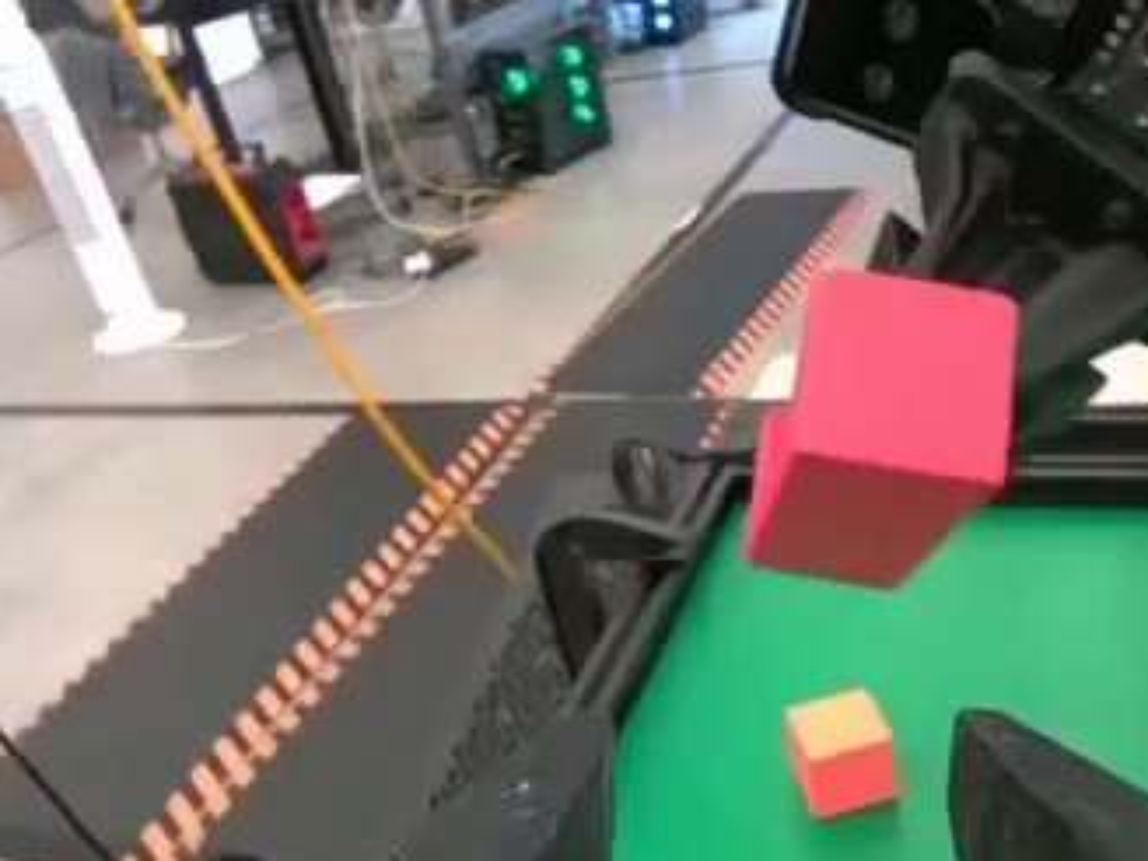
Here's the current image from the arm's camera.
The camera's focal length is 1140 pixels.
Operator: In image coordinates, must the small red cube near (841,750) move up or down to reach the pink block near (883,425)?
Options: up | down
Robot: up
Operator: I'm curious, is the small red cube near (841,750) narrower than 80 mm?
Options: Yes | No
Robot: Yes
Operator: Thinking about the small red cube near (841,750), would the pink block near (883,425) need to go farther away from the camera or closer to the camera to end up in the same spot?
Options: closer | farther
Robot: farther
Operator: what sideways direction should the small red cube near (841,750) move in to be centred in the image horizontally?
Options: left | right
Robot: left
